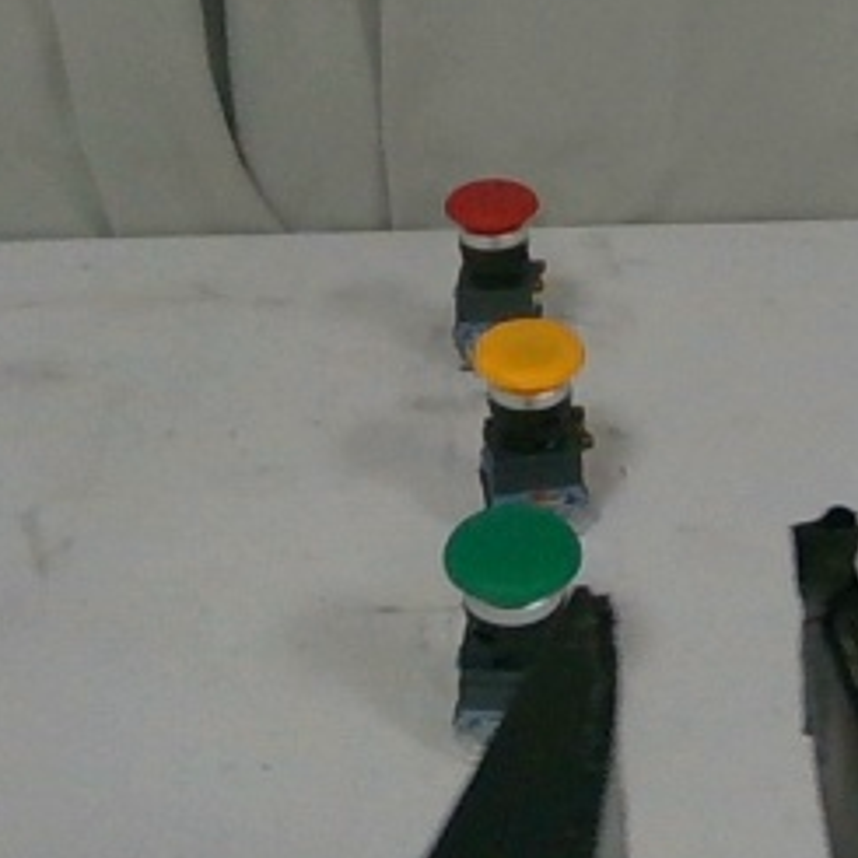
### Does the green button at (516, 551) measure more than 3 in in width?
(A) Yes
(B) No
B

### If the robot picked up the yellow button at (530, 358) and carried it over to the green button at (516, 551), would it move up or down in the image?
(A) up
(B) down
B

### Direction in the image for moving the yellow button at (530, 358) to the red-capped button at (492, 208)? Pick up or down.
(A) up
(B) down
A

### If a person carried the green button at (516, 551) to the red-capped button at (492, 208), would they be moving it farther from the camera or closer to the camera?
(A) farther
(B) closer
A

